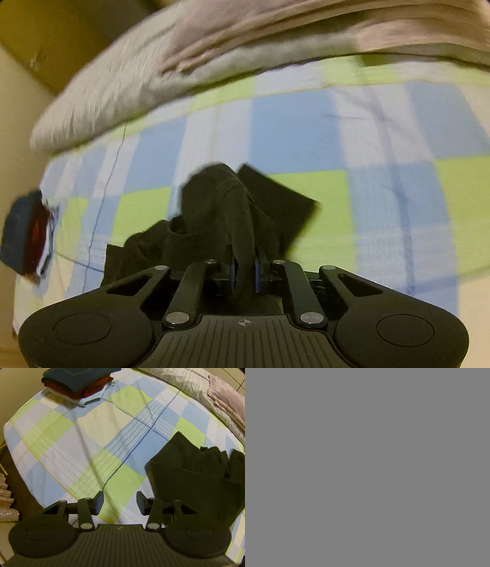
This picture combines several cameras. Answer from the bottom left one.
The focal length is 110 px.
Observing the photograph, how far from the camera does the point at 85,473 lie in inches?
11.67

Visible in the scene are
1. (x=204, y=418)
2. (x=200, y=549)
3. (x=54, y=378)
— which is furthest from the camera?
(x=204, y=418)

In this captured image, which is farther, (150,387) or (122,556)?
(150,387)

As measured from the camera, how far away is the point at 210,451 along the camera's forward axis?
0.302 metres

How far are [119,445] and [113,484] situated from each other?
11.7cm

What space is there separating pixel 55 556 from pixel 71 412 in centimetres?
42.8

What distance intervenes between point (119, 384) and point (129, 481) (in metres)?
0.450

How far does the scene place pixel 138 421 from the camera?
37.8 cm

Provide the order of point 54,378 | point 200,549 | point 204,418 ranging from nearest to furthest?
point 200,549, point 54,378, point 204,418

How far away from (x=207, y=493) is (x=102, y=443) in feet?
1.141

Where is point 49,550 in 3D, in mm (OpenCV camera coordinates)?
(-34, 40, 38)

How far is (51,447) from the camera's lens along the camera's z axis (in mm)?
308

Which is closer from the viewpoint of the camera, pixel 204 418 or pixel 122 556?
pixel 122 556

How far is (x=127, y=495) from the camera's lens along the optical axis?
29.2 cm

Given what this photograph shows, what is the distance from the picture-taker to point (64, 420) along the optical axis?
1.125 ft

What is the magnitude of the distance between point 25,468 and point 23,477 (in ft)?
0.105

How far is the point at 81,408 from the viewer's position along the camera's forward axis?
368mm

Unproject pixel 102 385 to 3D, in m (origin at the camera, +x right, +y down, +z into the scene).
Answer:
(-0.068, -0.328, 0.372)

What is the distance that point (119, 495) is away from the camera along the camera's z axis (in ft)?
0.952

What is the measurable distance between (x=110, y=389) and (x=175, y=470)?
0.426 metres

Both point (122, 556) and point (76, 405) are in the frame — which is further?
point (76, 405)

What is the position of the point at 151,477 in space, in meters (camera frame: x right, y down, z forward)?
(0.086, 0.025, 0.317)

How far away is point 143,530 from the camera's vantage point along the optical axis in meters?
0.060
